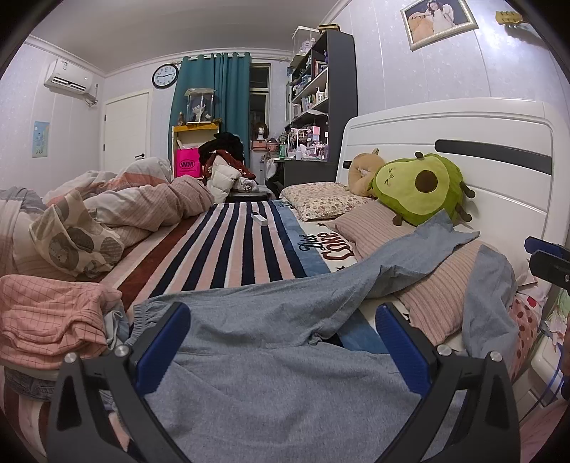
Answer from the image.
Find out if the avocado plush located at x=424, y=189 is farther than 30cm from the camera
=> yes
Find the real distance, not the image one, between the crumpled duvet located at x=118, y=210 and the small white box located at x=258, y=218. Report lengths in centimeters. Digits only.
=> 60.0
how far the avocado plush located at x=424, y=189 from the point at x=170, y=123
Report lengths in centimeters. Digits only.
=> 302.8
